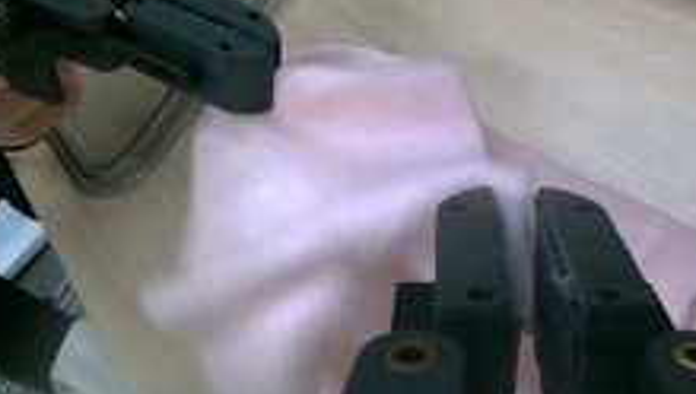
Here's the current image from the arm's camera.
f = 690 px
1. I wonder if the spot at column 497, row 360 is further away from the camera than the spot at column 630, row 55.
nope
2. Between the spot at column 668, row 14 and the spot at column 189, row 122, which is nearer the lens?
spot at column 668, row 14
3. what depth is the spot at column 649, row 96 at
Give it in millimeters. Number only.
175
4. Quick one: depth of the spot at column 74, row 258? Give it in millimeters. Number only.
305
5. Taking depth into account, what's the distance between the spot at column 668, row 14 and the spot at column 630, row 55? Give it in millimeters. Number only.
15
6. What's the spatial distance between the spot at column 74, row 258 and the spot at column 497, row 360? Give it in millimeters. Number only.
264
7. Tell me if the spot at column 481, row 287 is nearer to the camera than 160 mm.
yep
